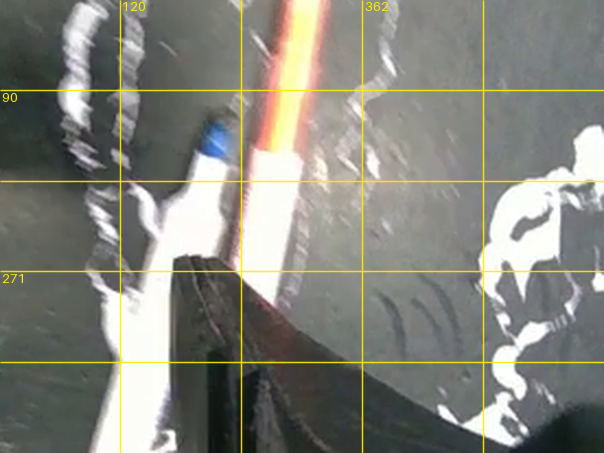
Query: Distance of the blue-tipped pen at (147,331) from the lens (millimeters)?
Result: Approximately 217 millimeters
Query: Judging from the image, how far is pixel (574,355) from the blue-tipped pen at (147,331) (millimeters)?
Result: Approximately 100 millimeters
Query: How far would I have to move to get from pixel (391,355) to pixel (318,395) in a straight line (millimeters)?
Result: Approximately 142 millimeters
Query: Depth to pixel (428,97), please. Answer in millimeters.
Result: Approximately 209 millimeters
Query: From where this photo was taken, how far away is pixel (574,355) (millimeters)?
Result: Approximately 240 millimeters
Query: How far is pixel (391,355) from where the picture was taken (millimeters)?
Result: Approximately 231 millimeters
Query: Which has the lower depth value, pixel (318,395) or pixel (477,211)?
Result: Pixel (318,395)
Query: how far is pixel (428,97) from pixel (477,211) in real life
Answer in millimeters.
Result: Approximately 29 millimeters
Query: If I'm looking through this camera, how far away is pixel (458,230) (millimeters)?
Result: Approximately 222 millimeters
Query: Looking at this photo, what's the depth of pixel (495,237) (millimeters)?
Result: Approximately 224 millimeters
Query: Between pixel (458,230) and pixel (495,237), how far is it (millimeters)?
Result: Approximately 9 millimeters
